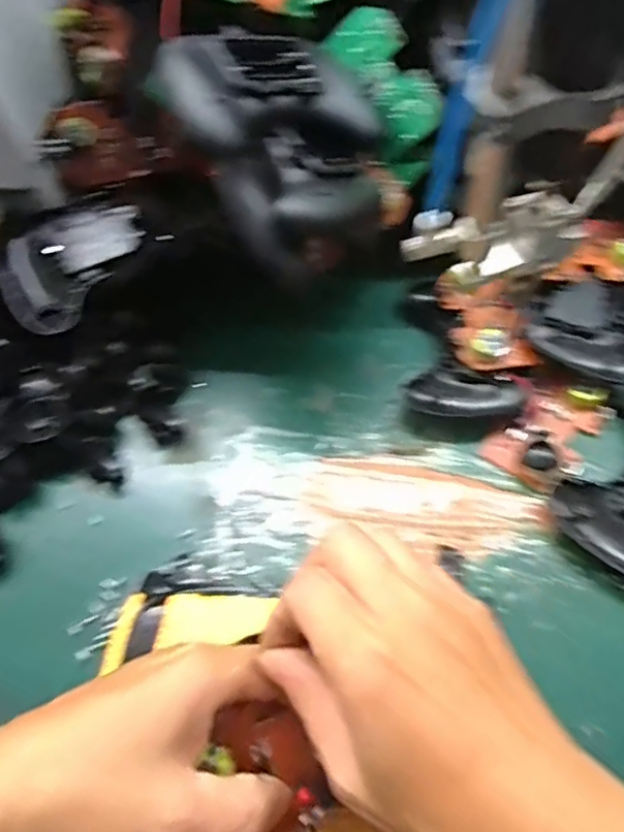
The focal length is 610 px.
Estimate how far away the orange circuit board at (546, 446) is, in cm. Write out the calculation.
Edges: (597, 389), (534, 490)
Real size ≈ 7.7 cm
Size in pixels = sqrt((597 - 534)^2 + (490 - 389)^2) = 119 px
Distance = focal length * real size / size in pixels = 610 * 7.7 / 119 = 39.5 cm
